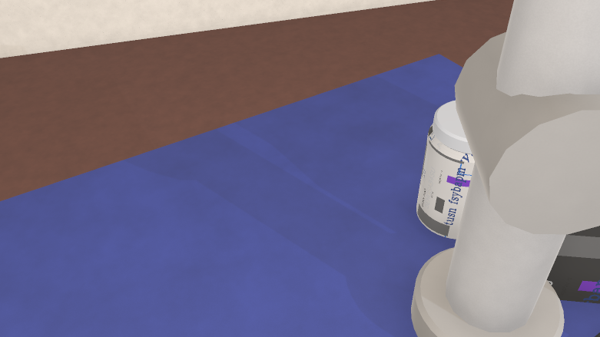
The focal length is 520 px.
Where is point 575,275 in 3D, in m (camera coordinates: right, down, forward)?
(0.220, 0.085, 0.416)

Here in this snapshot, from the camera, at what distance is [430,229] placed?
19.49 inches

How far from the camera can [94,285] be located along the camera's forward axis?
464 mm

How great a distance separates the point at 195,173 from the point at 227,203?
0.07m

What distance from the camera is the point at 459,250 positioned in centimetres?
36.4

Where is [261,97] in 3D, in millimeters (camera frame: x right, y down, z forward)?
(-178, -326, 2387)

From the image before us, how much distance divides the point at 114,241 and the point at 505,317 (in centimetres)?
35.6

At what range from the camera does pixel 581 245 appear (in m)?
0.39

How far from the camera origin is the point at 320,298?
1.465 ft

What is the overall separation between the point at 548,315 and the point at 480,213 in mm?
125

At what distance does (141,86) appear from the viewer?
2500mm

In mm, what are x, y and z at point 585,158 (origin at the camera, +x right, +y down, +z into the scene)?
(141, -5, 256)

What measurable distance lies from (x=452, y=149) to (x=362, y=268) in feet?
0.44

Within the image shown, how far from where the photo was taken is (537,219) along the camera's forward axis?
28.4 cm

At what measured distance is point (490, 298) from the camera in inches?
14.03

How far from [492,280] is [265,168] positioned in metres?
0.30

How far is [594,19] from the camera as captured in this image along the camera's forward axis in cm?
22.6

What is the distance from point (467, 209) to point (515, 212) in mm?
61
